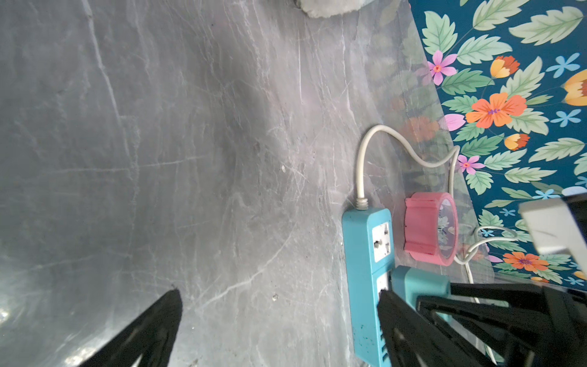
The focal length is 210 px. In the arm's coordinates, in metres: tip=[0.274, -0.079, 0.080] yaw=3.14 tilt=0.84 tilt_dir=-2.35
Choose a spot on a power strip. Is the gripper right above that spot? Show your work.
Power strip: at (367, 235)
Spot straight below the gripper: (226, 266)
Error right in the picture ≈ 0.133 m
Error up in the picture ≈ 0.012 m
Picture right, in the arm's axes = (cos(yaw), sin(yaw)) = (cos(3.14), sin(3.14)) = (-1.000, 0.002)
Picture up, in the arm's axes = (-sin(yaw), cos(yaw)) = (-0.002, -1.000)
Move = error right × picture right + error up × picture up = 0.133 × (-1.000, 0.002) + 0.012 × (-0.002, -1.000) = (-0.133, -0.012) m
New position = tip + move = (0.274, -0.079) + (-0.133, -0.012) = (0.141, -0.091) m
Length of the move = √((-0.133)² + (-0.012)²) = 0.134 m
Lined up (within 0.02 m)? 0.134 ≥ 0.02, so no
